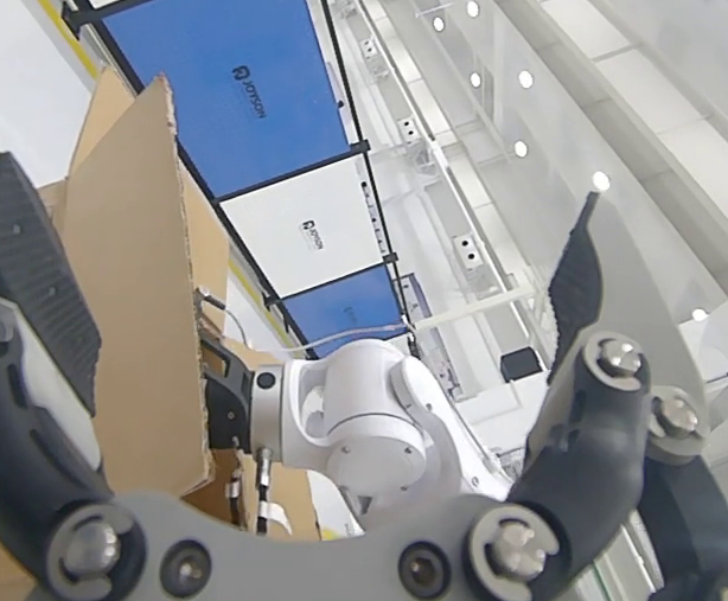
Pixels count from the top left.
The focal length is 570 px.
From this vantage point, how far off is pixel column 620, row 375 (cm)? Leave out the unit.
9

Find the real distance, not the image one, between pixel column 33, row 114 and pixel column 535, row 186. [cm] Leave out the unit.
660

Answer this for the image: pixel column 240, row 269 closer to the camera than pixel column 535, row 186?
Yes

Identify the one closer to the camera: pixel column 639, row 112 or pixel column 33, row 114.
pixel column 33, row 114

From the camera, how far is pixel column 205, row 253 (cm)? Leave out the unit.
60

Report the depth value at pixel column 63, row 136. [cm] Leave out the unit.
199

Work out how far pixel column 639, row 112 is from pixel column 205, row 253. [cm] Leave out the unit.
579

